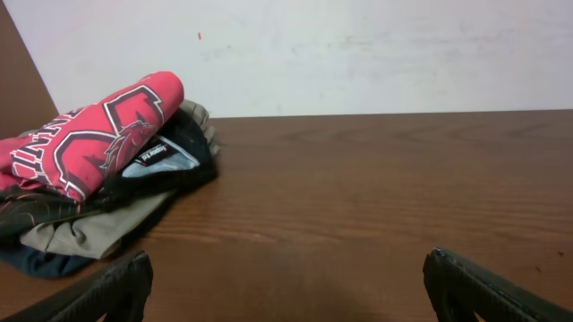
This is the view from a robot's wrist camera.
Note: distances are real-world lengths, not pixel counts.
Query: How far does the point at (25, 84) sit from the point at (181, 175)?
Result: 0.529 meters
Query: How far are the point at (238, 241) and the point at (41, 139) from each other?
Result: 0.223 meters
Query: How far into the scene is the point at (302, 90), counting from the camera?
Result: 0.585 meters
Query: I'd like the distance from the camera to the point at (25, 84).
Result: 0.618 meters
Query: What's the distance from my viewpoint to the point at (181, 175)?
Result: 0.369 meters
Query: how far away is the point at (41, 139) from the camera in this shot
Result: 0.285 meters
